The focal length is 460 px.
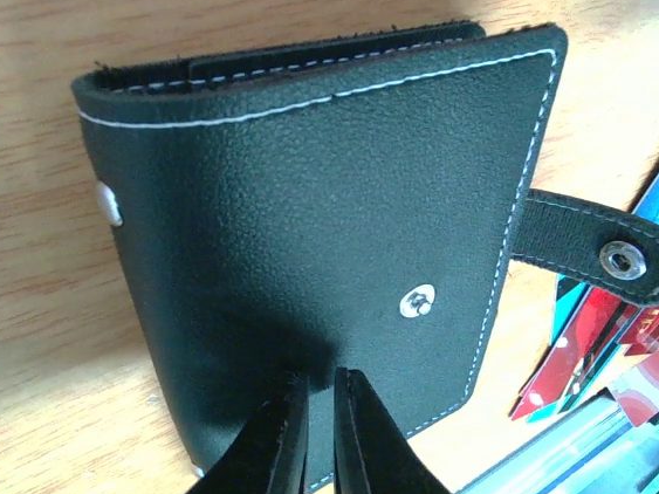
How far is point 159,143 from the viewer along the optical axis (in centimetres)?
5.5

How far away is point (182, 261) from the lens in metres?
0.066

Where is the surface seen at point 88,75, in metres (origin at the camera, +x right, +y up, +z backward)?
(-0.032, 0.023, -0.059)

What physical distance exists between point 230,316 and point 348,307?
0.079ft

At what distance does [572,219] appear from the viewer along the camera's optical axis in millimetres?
100

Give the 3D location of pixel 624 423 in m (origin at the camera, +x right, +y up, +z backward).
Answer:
(0.222, -0.133, -0.352)

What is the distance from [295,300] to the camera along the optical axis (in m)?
0.081

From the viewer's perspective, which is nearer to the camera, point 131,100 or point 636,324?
point 131,100

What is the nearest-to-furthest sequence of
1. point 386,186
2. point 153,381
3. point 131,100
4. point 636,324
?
point 131,100 → point 386,186 → point 153,381 → point 636,324

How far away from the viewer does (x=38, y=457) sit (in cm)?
9.2

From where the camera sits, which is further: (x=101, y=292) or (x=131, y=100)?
(x=101, y=292)

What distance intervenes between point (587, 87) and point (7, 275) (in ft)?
0.441

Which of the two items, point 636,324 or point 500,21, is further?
point 636,324

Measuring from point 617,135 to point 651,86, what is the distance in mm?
16

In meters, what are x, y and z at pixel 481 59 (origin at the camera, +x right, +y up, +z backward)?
(0.024, 0.029, -0.070)

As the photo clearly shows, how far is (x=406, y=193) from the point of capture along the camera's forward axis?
0.259 ft

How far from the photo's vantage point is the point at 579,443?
12.88 inches

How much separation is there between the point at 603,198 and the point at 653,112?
0.097 ft

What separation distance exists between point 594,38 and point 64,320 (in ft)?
0.427

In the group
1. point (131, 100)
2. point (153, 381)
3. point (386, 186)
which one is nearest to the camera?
point (131, 100)

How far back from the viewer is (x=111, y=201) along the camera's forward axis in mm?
62

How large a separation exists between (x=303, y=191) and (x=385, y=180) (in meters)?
0.015

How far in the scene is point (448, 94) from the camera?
0.232 ft
